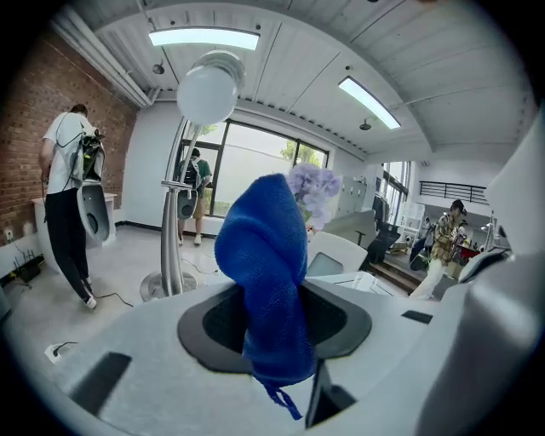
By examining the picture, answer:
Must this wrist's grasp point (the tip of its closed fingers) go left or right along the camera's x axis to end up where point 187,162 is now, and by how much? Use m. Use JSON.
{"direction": "left", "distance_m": 0.158}

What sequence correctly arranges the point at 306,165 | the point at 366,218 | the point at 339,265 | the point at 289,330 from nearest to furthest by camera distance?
the point at 289,330
the point at 306,165
the point at 339,265
the point at 366,218

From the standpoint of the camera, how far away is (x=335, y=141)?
2.732m

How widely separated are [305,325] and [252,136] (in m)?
3.158

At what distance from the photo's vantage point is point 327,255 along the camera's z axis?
0.846 meters

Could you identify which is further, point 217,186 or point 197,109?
point 217,186

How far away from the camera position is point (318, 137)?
2702mm

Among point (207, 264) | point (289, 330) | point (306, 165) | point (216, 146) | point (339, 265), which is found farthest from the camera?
point (216, 146)

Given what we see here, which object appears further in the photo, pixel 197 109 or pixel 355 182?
pixel 355 182

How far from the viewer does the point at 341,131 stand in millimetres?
2481

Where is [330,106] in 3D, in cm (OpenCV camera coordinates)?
(106.1, -198.4, 179.6)

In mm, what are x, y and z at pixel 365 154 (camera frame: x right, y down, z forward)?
(2725, -1797, 3060)

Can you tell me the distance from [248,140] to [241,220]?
3052 millimetres

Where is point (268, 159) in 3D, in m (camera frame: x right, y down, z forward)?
(-0.082, -1.283, 2.782)

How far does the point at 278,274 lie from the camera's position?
7.5 cm

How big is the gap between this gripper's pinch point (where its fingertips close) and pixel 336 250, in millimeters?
835

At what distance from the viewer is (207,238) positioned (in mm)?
2415

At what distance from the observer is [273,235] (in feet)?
0.268

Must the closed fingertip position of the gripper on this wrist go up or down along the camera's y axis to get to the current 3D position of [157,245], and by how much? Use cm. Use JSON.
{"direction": "down", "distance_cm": 43.4}

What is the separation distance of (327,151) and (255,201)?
3724 millimetres

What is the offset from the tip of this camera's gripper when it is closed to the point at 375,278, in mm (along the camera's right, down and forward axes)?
(456, 227, 346)

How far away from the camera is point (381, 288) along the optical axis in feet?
1.238

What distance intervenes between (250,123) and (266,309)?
127.66 inches

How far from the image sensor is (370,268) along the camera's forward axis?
2.002 metres

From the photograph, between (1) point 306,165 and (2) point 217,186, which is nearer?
(1) point 306,165

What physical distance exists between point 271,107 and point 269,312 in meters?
3.141

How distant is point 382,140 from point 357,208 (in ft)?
5.814
